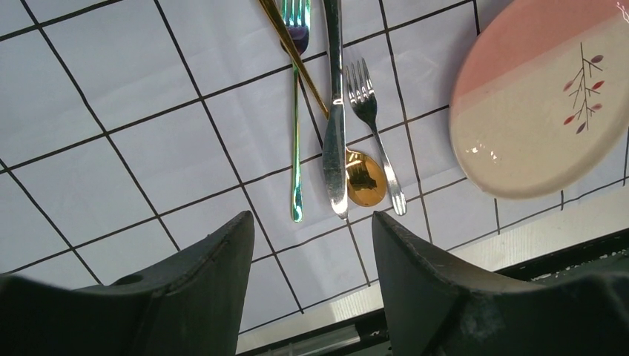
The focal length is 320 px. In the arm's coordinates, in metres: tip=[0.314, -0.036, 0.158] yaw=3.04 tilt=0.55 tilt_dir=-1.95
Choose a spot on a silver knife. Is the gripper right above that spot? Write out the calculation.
Silver knife: at (334, 178)
Going straight down, the gripper lands at: (286, 142)
Error right in the image ≈ 0.044 m
Error up in the image ≈ -0.035 m
Image right, in the arm's axes = (cos(yaw), sin(yaw)) = (cos(3.04), sin(3.04)) = (-0.995, 0.101)
Image up, in the arm's axes = (-sin(yaw), cos(yaw)) = (-0.101, -0.995)
Move = error right * image right + error up * image up = 0.044 * (-0.995, 0.101) + (-0.035) * (-0.101, -0.995) = (-0.040, 0.039) m
New position = tip + move = (0.314, -0.036) + (-0.040, 0.039) = (0.274, 0.003) m
Distance to move = sqrt((-0.040)^2 + 0.039^2) = 0.056 m
Lined up (within 0.02 m)? 0.056 >= 0.02, so no
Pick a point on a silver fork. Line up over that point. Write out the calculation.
Silver fork: at (363, 103)
Going straight down, the gripper lands at: (286, 142)
Error right in the image ≈ 0.070 m
Error up in the image ≈ 0.033 m
Image right, in the arm's axes = (cos(yaw), sin(yaw)) = (cos(3.04), sin(3.04)) = (-0.995, 0.101)
Image up, in the arm's axes = (-sin(yaw), cos(yaw)) = (-0.101, -0.995)
Move = error right * image right + error up * image up = 0.070 * (-0.995, 0.101) + 0.033 * (-0.101, -0.995) = (-0.073, -0.026) m
New position = tip + move = (0.314, -0.036) + (-0.073, -0.026) = (0.241, -0.062) m
Distance to move = sqrt((-0.073)^2 + (-0.026)^2) = 0.077 m
Lined up already (within 0.02 m)? 0.077 >= 0.02, so no
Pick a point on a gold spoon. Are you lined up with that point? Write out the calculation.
Gold spoon: at (366, 174)
Going straight down, the gripper lands at: (286, 142)
Error right in the image ≈ 0.075 m
Error up in the image ≈ -0.034 m
Image right, in the arm's axes = (cos(yaw), sin(yaw)) = (cos(3.04), sin(3.04)) = (-0.995, 0.101)
Image up, in the arm's axes = (-sin(yaw), cos(yaw)) = (-0.101, -0.995)
Move = error right * image right + error up * image up = 0.075 * (-0.995, 0.101) + (-0.034) * (-0.101, -0.995) = (-0.071, 0.041) m
New position = tip + move = (0.314, -0.036) + (-0.071, 0.041) = (0.243, 0.005) m
Distance to move = sqrt((-0.071)^2 + 0.041^2) = 0.082 m
Lined up (within 0.02 m)? 0.082 >= 0.02, so no
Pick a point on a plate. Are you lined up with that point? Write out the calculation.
Plate: at (540, 105)
Going straight down, the gripper lands at: (286, 142)
Error right in the image ≈ 0.251 m
Error up in the image ≈ 0.028 m
Image right, in the arm's axes = (cos(yaw), sin(yaw)) = (cos(3.04), sin(3.04)) = (-0.995, 0.101)
Image up, in the arm's axes = (-sin(yaw), cos(yaw)) = (-0.101, -0.995)
Move = error right * image right + error up * image up = 0.251 * (-0.995, 0.101) + 0.028 * (-0.101, -0.995) = (-0.253, -0.003) m
New position = tip + move = (0.314, -0.036) + (-0.253, -0.003) = (0.061, -0.039) m
Distance to move = sqrt((-0.253)^2 + (-0.003)^2) = 0.253 m
Lined up (within 0.02 m)? 0.253 >= 0.02, so no
